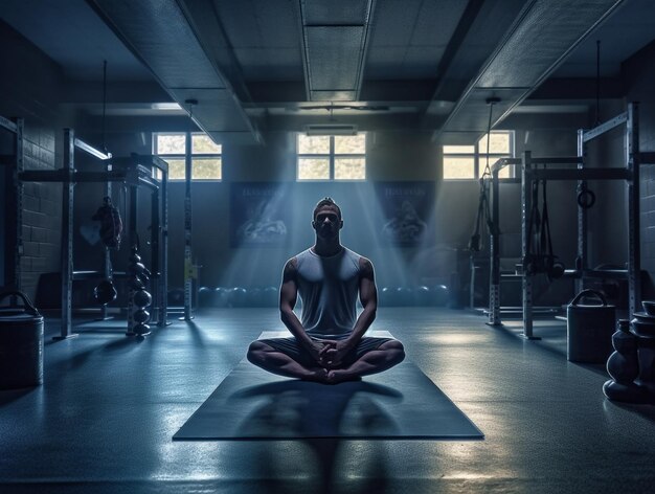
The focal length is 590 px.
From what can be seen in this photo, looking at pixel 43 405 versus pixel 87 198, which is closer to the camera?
pixel 43 405

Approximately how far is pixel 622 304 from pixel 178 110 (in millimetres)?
7615

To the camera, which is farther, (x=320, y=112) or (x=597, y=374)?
(x=320, y=112)

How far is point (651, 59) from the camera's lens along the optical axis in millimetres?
7605

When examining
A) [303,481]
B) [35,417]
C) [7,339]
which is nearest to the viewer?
[303,481]

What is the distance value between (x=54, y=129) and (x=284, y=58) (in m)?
3.66

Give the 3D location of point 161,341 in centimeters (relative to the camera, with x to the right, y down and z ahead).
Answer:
(-147, 84, 523)

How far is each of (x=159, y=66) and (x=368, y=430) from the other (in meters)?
4.80

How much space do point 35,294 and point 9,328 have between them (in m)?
5.49

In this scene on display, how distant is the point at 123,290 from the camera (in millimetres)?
9992

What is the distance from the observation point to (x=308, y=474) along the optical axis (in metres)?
1.83

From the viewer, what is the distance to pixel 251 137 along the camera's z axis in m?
9.21

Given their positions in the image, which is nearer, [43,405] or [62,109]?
[43,405]

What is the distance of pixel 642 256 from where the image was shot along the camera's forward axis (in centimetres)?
795

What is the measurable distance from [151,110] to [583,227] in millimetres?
7043

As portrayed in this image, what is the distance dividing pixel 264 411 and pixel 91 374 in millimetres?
1635

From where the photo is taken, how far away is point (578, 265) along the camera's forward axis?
5535 mm

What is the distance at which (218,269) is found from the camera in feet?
34.2

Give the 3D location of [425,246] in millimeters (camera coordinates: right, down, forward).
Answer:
(1714, -9, 10328)

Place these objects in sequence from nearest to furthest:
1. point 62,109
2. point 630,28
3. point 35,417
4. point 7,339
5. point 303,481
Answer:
point 303,481 → point 35,417 → point 7,339 → point 630,28 → point 62,109

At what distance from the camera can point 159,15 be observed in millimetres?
4754

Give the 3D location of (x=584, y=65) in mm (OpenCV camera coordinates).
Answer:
(3543, -2504, 8133)

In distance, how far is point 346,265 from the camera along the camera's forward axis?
3346mm
